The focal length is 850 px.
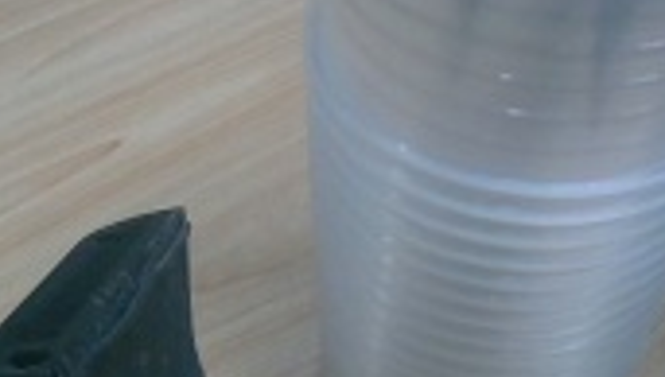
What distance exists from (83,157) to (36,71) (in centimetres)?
4.7

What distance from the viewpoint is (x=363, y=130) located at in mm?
120

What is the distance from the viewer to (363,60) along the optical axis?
11.5cm

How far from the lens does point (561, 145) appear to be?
11.0cm

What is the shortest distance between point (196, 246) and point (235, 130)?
0.156 ft

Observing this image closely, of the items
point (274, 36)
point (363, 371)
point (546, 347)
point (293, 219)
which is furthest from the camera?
point (274, 36)

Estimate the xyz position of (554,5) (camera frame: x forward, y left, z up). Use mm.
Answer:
(99, -26, 21)

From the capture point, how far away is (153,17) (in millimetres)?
305

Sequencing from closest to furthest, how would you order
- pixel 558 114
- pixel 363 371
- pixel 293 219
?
pixel 558 114, pixel 363 371, pixel 293 219

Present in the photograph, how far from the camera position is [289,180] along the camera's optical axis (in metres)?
0.248

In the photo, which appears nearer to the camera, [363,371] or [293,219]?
[363,371]

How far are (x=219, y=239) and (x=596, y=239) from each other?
13.4 centimetres

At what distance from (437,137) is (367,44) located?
0.015m

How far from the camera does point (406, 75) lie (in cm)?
11.1

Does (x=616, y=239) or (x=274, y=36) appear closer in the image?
(x=616, y=239)

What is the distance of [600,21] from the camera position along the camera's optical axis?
100 millimetres

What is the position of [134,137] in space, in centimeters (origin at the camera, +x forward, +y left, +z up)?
(26.2, 6.0, 1.5)

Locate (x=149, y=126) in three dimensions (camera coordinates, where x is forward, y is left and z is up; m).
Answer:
(0.265, 0.056, 0.019)

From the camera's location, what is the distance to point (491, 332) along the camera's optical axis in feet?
0.438

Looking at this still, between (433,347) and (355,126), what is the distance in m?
0.043

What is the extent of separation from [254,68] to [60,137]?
6.6 centimetres

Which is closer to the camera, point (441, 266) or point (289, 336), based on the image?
point (441, 266)

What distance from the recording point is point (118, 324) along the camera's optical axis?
80 mm
